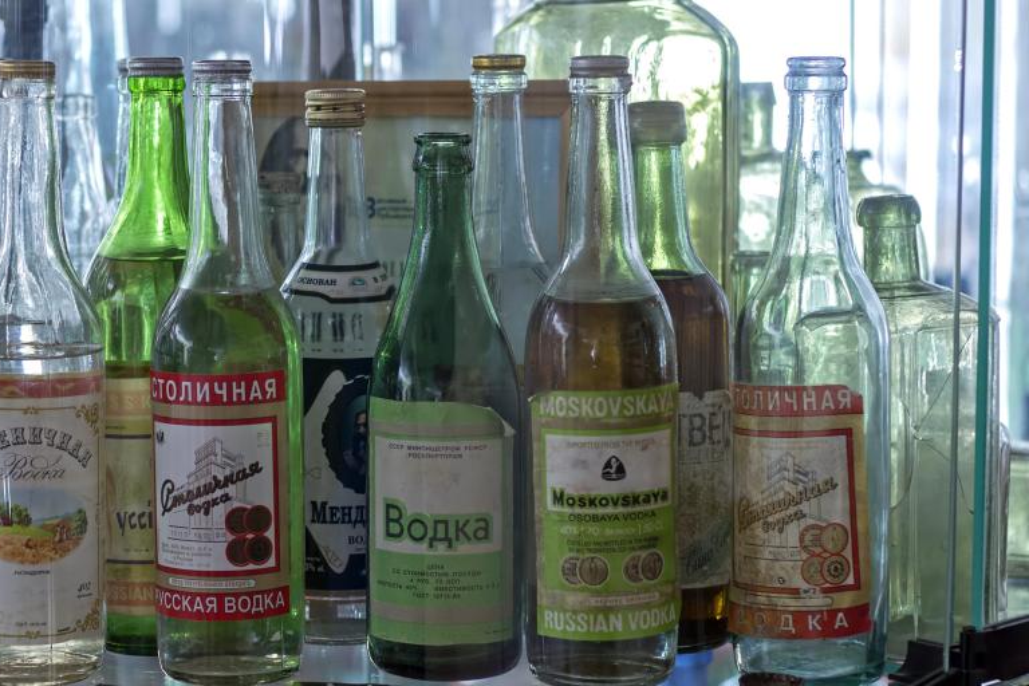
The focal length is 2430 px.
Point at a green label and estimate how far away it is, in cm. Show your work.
Position in the image: (604, 513)
Edge pixels: (604, 393), (607, 639)
Apparent size = √((607 − 604)² + (639 − 393)²) = 246 px
True size ≈ 11.6 cm
Distance from the camera = focal length × true size ÷ apparent size = 2430 × 11.6 ÷ 246 = 114.6 cm
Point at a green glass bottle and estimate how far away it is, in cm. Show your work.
Position in the image: (130, 334)
Edge pixels: (118, 650), (156, 58)
Apparent size = √((156 − 118)² + (650 − 58)²) = 593 px
True size ≈ 30.3 cm
Distance from the camera = focal length × true size ÷ apparent size = 2430 × 30.3 ÷ 593 = 124.2 cm
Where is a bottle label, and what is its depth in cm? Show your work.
Position in the image: (30, 507)
Edge pixels: (30, 378), (30, 643)
Apparent size = 643 − 378 = 265 px
True size ≈ 12.7 cm
Distance from the camera = focal length × true size ÷ apparent size = 2430 × 12.7 ÷ 265 = 116.5 cm
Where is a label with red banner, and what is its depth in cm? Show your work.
Position in the image: (800, 513)
Edge pixels: (797, 387), (803, 637)
Apparent size = √((803 − 797)² + (637 − 387)²) = 250 px
True size ≈ 12.1 cm
Distance from the camera = focal length × true size ÷ apparent size = 2430 × 12.1 ÷ 250 = 117.6 cm
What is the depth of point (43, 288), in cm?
120.1
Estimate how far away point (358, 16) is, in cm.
147.8
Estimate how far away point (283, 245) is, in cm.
132.1
